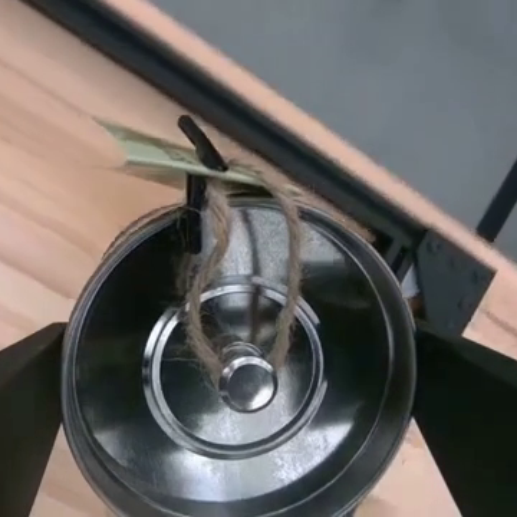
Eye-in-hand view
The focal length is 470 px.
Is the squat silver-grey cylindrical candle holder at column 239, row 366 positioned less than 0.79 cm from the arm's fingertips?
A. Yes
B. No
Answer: B. No
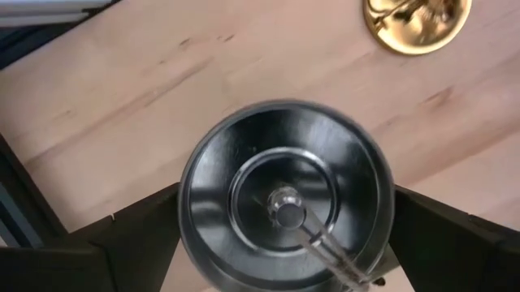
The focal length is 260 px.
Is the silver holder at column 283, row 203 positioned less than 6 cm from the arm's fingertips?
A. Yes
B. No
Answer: A. Yes
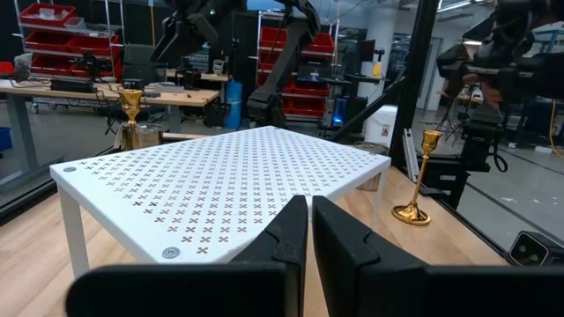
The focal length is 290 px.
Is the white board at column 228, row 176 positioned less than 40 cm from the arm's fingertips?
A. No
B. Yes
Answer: B. Yes
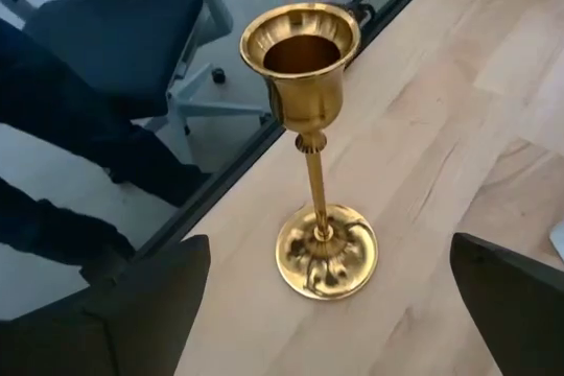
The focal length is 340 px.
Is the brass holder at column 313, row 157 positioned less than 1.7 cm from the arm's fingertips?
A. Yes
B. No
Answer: B. No
